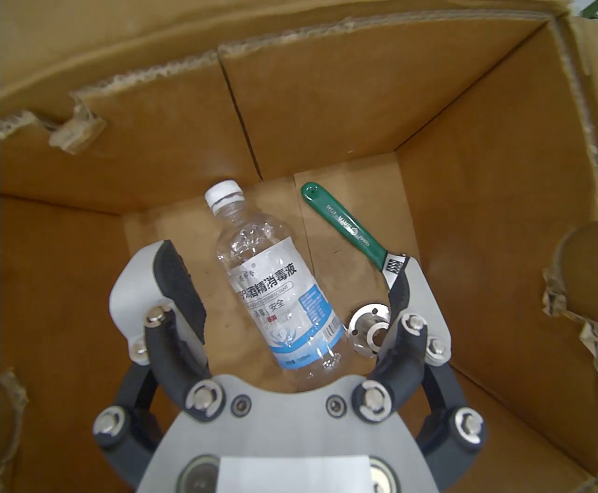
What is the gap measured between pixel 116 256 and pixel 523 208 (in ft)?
1.043

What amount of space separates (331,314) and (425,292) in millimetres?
93

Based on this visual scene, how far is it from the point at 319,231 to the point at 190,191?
0.428 feet

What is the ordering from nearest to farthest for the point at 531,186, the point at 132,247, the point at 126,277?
the point at 126,277, the point at 531,186, the point at 132,247

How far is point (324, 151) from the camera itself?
0.187 metres

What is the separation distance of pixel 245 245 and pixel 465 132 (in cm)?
17.8

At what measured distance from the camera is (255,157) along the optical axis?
163mm

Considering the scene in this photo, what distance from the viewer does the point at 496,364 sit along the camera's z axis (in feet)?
0.535

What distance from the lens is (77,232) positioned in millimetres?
167

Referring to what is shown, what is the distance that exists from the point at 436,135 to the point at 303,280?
0.526 ft

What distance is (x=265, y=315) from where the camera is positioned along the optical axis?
0.165m

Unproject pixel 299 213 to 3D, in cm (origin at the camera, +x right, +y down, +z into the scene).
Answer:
(0.8, -3.7, 23.5)

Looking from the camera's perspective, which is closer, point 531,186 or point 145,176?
point 531,186

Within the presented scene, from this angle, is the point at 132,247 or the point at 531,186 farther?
the point at 132,247

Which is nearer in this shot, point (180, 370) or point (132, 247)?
point (180, 370)

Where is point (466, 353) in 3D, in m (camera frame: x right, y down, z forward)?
(0.161, 0.096, 0.196)

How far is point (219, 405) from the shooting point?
2.22 inches

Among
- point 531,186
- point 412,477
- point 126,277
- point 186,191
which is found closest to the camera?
point 412,477

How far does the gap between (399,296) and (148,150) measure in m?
0.150

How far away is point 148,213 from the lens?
225 mm

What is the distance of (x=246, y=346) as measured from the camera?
235 millimetres

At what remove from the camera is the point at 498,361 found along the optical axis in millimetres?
161

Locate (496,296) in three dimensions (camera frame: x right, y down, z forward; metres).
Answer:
(0.150, 0.035, 0.155)
